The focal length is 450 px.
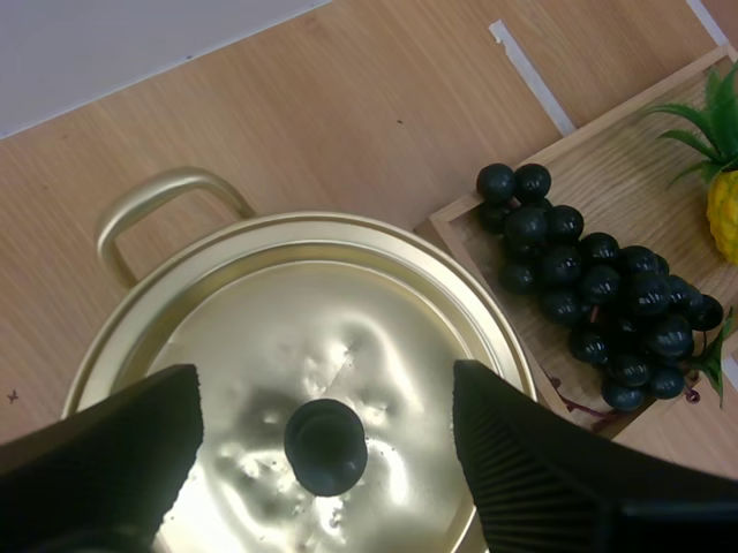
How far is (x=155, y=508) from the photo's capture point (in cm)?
9.5

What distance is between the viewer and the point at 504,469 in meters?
0.083

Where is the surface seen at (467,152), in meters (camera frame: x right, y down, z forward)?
(0.056, -0.076, 0.278)

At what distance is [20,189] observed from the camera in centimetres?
22.3

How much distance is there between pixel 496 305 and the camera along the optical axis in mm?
183

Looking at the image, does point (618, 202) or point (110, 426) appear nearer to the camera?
point (110, 426)

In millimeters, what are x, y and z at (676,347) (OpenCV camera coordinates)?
(142, 34, 211)

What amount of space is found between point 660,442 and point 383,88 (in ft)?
0.901

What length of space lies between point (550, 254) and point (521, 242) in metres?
0.015

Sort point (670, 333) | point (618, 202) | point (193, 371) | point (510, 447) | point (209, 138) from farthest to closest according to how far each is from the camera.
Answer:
point (618, 202) > point (209, 138) > point (670, 333) > point (193, 371) > point (510, 447)

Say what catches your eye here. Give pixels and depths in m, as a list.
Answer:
- pot (450,328): 0.184 m
- black knob (325,445): 0.136 m

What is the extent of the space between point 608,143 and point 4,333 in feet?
1.167

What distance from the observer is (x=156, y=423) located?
0.097 m

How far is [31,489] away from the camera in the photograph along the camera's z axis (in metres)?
0.062

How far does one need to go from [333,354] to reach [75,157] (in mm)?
179

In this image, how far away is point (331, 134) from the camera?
263 millimetres

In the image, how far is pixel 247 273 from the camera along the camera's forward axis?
171mm

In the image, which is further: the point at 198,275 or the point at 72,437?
the point at 198,275
